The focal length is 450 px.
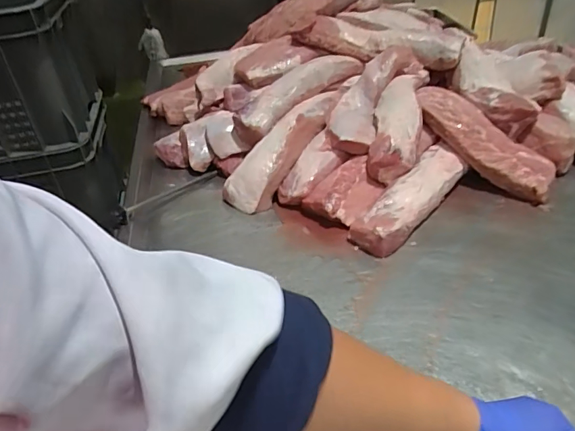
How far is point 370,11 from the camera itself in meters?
1.233

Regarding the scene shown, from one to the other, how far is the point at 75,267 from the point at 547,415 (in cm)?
41.0

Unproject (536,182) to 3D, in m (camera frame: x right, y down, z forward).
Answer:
(0.493, -0.066, 0.913)

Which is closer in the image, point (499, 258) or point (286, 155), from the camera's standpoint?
point (499, 258)

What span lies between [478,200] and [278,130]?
0.446m

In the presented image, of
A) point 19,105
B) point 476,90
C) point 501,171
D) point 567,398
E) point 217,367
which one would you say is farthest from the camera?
point 476,90

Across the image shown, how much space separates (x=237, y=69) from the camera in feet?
3.812

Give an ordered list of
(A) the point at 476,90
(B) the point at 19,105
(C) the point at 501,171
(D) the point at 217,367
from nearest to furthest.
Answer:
(D) the point at 217,367
(B) the point at 19,105
(C) the point at 501,171
(A) the point at 476,90

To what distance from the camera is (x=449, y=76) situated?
3.723 ft

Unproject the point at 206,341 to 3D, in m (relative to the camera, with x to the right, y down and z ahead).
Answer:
(-0.046, 0.071, 0.252)

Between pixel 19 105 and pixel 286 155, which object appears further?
pixel 286 155

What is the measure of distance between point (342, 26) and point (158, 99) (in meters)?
0.571

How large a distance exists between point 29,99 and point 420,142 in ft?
2.517

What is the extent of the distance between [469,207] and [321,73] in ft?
1.488

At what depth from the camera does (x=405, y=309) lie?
2.298 feet

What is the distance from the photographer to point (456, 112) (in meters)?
1.013

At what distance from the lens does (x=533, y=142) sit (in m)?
1.009

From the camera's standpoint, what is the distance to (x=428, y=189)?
0.888 m

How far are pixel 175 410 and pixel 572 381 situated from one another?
0.566 meters

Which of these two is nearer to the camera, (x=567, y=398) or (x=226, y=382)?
(x=226, y=382)

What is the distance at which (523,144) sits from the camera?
3.327 feet

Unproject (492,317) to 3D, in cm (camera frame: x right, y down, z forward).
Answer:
(30.8, 15.4, 68.2)

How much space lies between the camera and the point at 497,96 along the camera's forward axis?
1.014m
